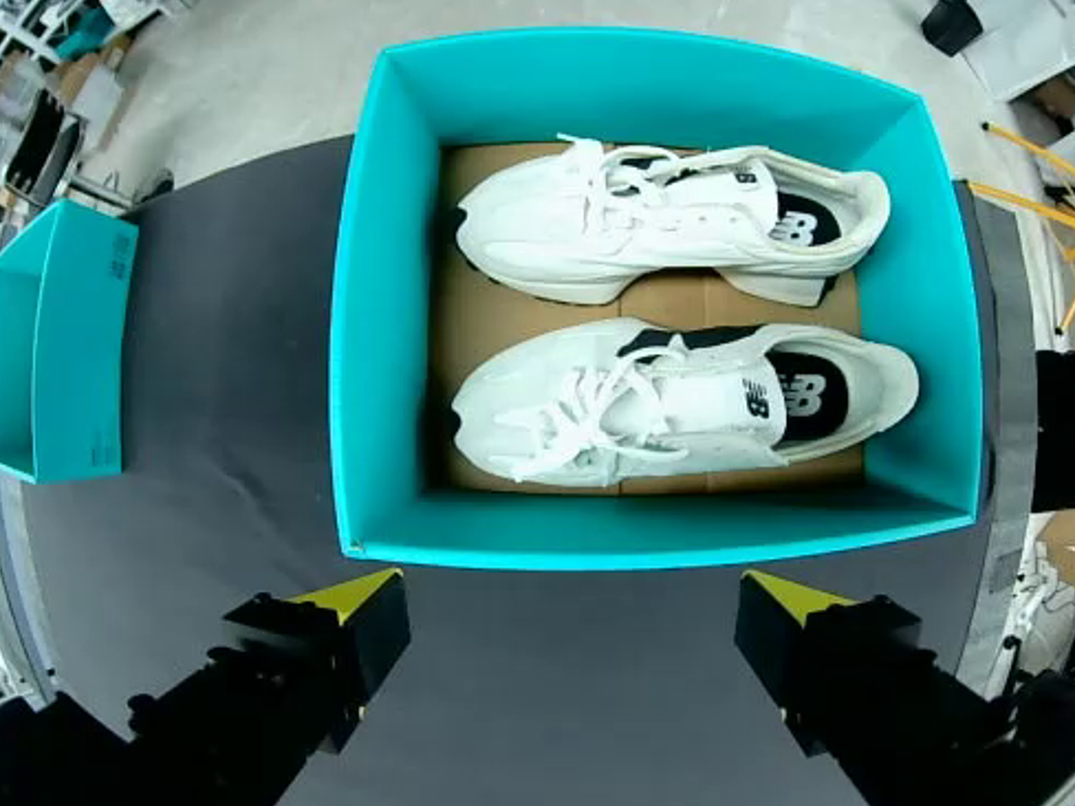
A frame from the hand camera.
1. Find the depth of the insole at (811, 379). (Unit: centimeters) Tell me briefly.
The insole at (811, 379) is at a depth of 28.9 centimeters.
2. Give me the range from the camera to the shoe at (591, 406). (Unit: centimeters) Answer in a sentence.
The distance between the lens and the shoe at (591, 406) is 24.7 centimeters.
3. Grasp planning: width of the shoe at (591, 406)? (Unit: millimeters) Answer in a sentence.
To fit around the shoe at (591, 406), the fingers should spread 80 millimeters.
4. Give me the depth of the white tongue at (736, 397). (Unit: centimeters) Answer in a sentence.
The white tongue at (736, 397) lies at roughly 24.5 centimeters from the camera.
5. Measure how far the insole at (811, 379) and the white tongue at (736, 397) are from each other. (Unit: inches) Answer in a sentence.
The real-world distance between the insole at (811, 379) and the white tongue at (736, 397) is approximately 3.4 inches.
